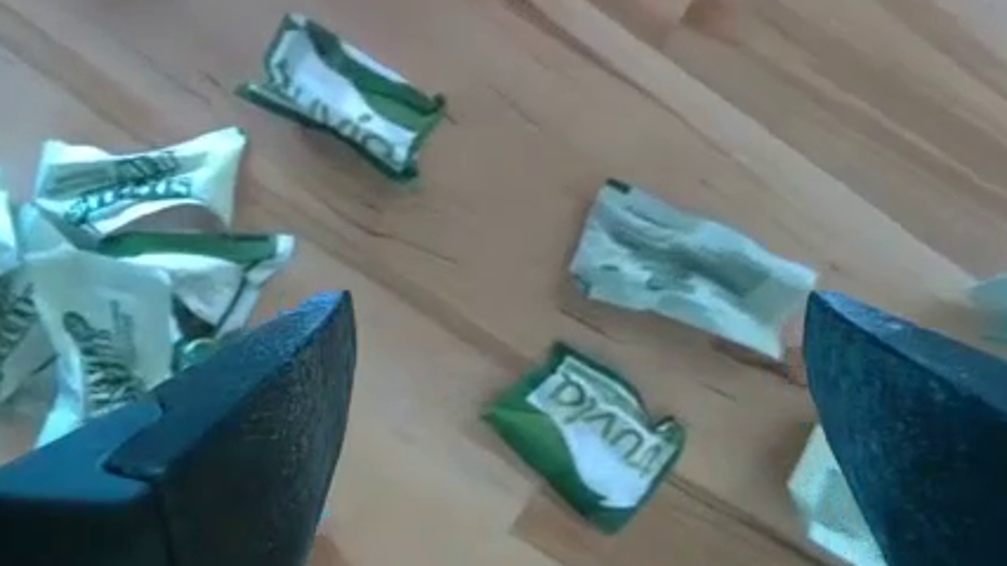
Prompt: If motion from the green sachet at (569, 418)'s position to the small white sachet at (104, 189)'s position continued one more equal step, would it end up to the right or left of the small white sachet at (104, 189)?
Response: left

Prompt: When swapping the small white sachet at (104, 189) and the pale sachet at (670, 265), which object travels toward the right of the frame: the small white sachet at (104, 189) or the pale sachet at (670, 265)?
Response: the small white sachet

Prompt: Pushing a blind up over this picture from the bottom, which disappears first: the green sachet at (569, 418) or the small white sachet at (104, 189)?
Response: the green sachet

Prompt: If we cropped this photo down to only its right half, would the pale sachet at (670, 265) still be in it?
Response: yes

